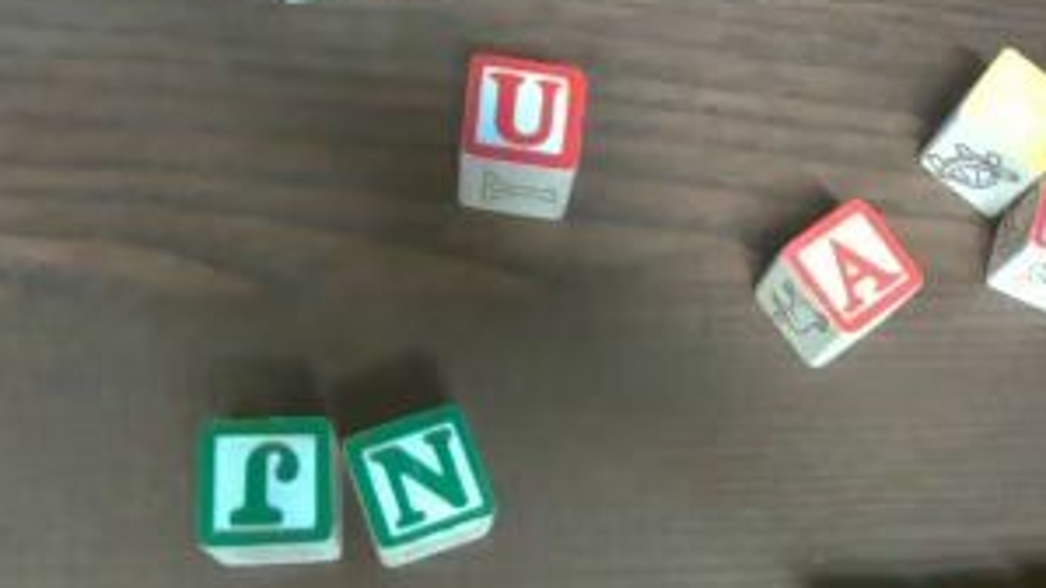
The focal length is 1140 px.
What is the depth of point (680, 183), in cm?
33.2
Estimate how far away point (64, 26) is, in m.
0.31
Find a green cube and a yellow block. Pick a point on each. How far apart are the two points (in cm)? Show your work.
Green cube: at (267, 498), depth ≈ 26.0 cm
Yellow block: at (1023, 103), depth ≈ 32.5 cm
Offset in the image plane ≈ 22.3 cm
Depth offset = 32.5 − 26.0 = 6.5 cm
Straight-line distance = √(offset in the image plane² + depth offset²) = √(22.3² + 6.5²) = 23.2 cm
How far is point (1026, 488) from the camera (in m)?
0.33
